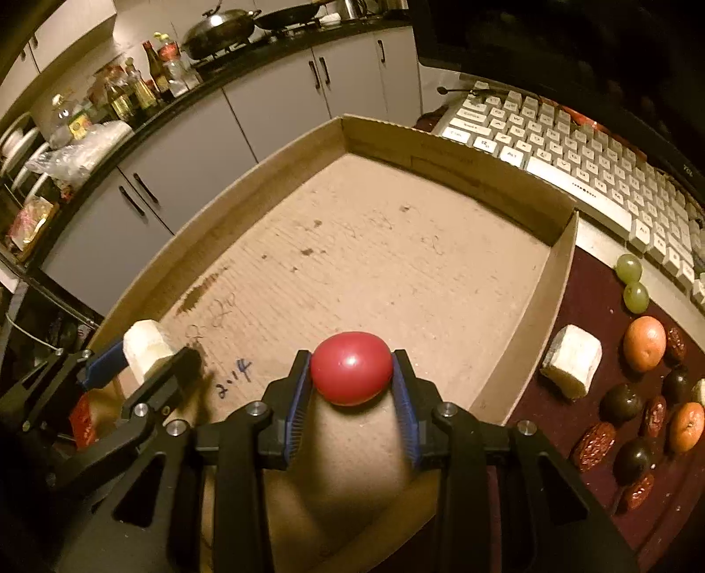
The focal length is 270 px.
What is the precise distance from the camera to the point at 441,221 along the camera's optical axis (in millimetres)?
167

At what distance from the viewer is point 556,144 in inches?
6.15

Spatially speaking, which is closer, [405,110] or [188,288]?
[188,288]

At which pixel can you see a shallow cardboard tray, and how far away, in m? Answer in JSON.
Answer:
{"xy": [463, 163], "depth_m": 0.160}

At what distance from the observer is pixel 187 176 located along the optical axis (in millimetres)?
663

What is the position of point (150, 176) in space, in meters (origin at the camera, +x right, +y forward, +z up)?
(-0.565, 0.566, 0.323)

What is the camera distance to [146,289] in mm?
153

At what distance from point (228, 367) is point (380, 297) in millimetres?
95

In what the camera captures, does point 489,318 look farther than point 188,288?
No

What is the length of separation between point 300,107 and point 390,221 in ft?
3.046

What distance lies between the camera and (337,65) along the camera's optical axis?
2.636 ft

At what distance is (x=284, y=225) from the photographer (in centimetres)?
18.9

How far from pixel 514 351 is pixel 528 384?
25 millimetres

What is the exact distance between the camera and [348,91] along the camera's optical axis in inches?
36.44

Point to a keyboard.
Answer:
(573, 150)

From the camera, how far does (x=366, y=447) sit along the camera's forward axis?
0.357 ft

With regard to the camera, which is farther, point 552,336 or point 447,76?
point 447,76

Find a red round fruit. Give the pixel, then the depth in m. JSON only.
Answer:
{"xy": [351, 368], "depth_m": 0.098}

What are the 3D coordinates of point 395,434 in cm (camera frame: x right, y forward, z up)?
(2.1, 11.0, -6.5)

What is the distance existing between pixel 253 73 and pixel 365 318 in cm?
89.8
